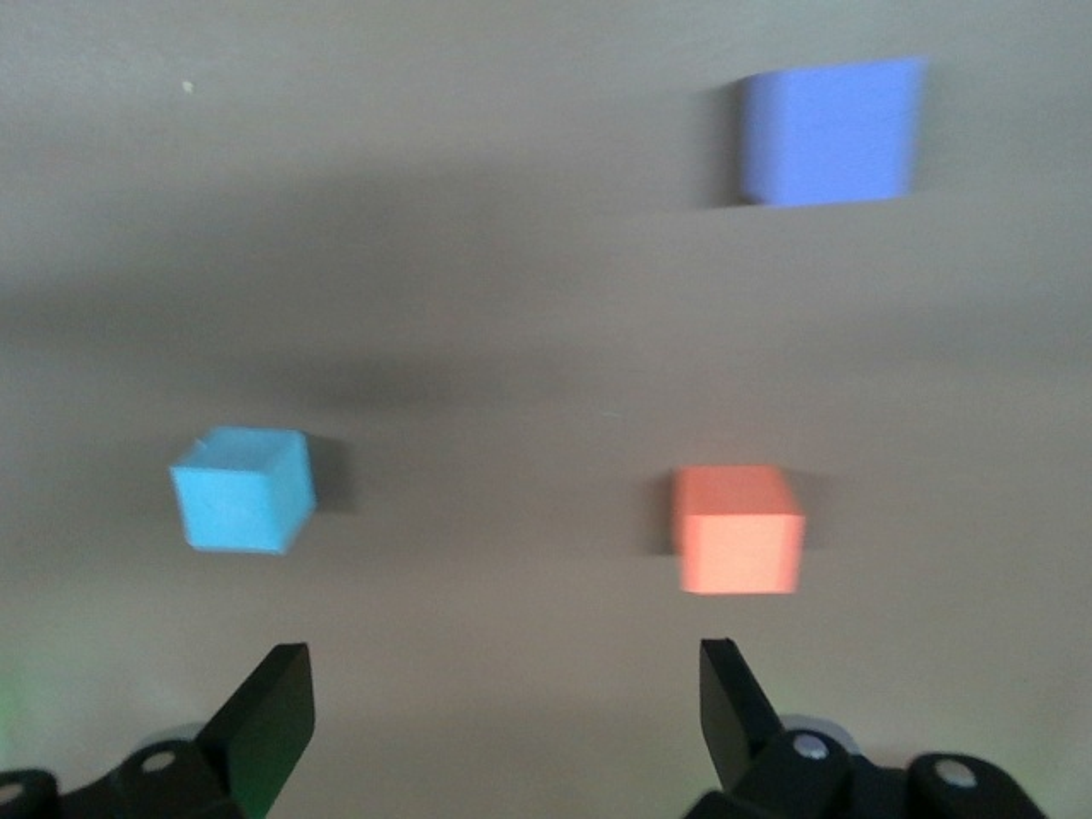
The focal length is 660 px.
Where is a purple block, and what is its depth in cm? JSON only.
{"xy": [831, 132], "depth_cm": 30.2}
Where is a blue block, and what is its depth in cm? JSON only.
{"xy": [246, 487], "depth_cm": 40.4}
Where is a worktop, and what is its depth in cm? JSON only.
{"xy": [427, 256], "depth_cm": 39.5}
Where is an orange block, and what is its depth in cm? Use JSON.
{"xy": [739, 526], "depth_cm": 40.5}
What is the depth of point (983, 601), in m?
0.485
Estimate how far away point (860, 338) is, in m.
0.401
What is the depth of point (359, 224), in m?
0.388
